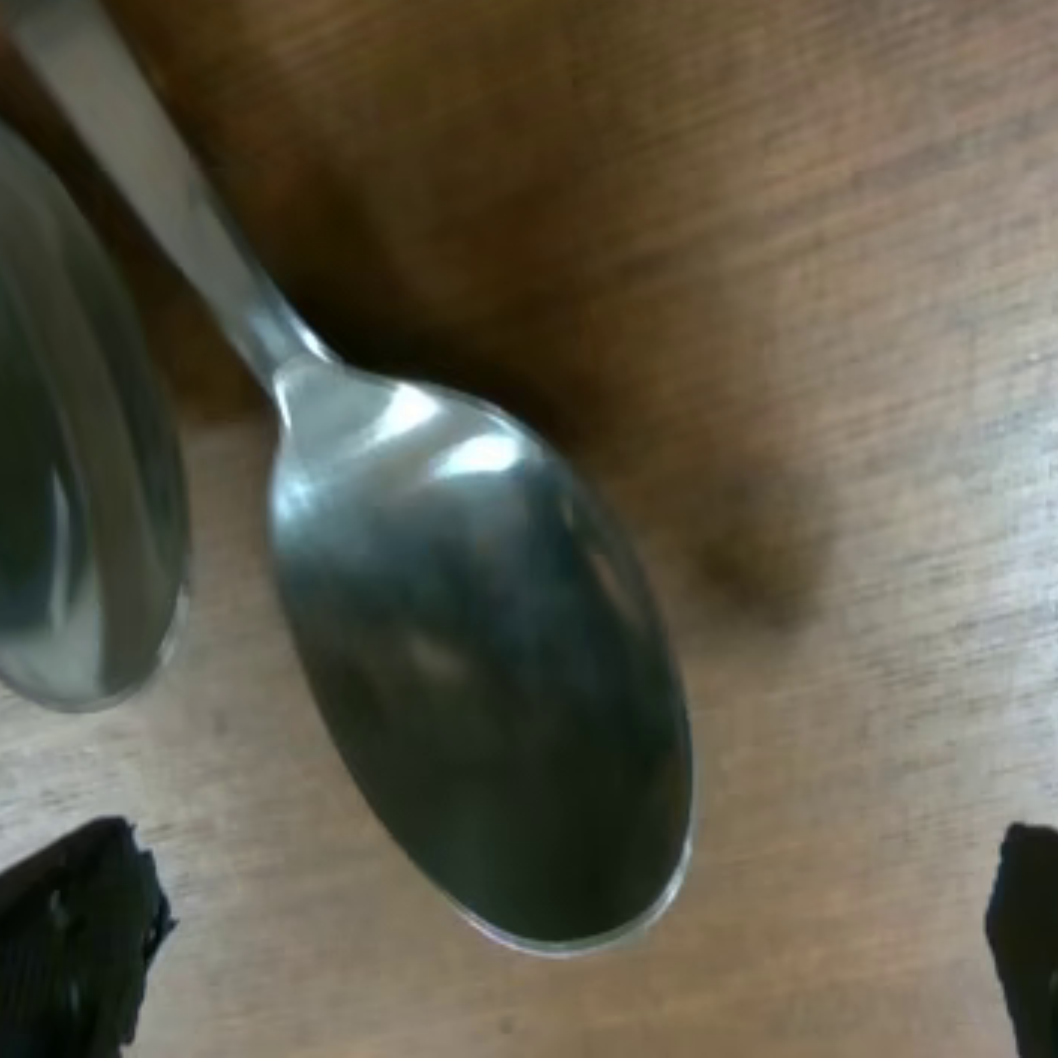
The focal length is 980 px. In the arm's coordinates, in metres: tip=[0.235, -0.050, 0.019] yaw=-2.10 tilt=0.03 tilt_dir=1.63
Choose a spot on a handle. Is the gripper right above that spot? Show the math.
Handle: at (70, 43)
Going straight down, the gripper lands at: (564, 812)
Offset right in the picture ≈ -0.048 m
Offset up in the picture ≈ 0.073 m
Picture right, in the arm's axes = (cos(yaw), sin(yaw)) = (cos(-2.10), sin(-2.10)) = (-0.505, -0.863)
Picture up, in the arm's axes = (-sin(yaw), cos(yaw)) = (0.863, -0.505)
Move = offset right × picture right + offset up × picture up = -0.048 × (-0.505, -0.863) + 0.073 × (0.863, -0.505) = (0.087, 0.005) m
Goal = tip + move = (0.235, -0.050) + (0.087, 0.005) = (0.322, -0.045) m
Distance to move = √(0.087² + 0.005²) = 0.087 m
Lined up (within 0.02 m)? 0.087 ≥ 0.02, so no
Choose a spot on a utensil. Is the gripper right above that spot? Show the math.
Utensil: at (4, 448)
Going straight down, the gripper lands at: (564, 812)
Offset right in the picture ≈ -0.053 m
Offset up in the picture ≈ 0.039 m
Picture right, in the arm's axes = (cos(yaw), sin(yaw)) = (cos(-2.10), sin(-2.10)) = (-0.505, -0.863)
Picture up, in the arm's axes = (-sin(yaw), cos(yaw)) = (0.863, -0.505)
Move = offset right × picture right + offset up × picture up = -0.053 × (-0.505, -0.863) + 0.039 × (0.863, -0.505) = (0.060, 0.026) m
Goal = tip + move = (0.235, -0.050) + (0.060, 0.026) = (0.295, -0.024) m
Distance to move = √(0.060² + 0.026²) = 0.065 m
Lined up (within 0.02 m)? 0.065 ≥ 0.02, so no
